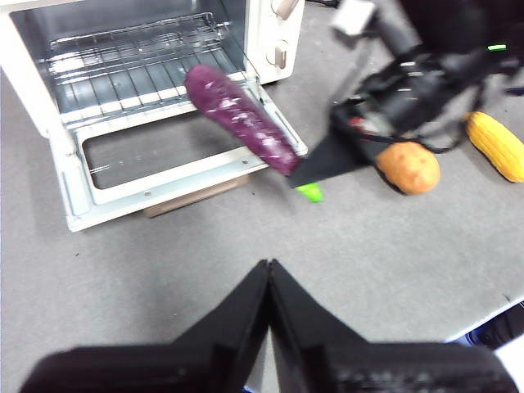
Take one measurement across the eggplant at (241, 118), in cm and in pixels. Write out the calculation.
Physical size ≈ 4.1 cm
Opposite edges: (231, 133), (254, 102)
Apparent size = √((254 − 231)² + (133 − 102)²) = 39 px
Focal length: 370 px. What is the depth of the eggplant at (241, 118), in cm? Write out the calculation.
Depth = focal length × physical size ÷ apparent size = 370 × 4.1 ÷ 39 = 38.9 cm
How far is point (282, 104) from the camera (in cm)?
59.1
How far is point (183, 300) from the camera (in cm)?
40.7
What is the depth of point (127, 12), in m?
0.585
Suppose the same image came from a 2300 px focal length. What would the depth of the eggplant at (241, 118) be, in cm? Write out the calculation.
Depth = focal length × physical size ÷ apparent size = 2300 × 4.1 ÷ 39 = 241.8 cm
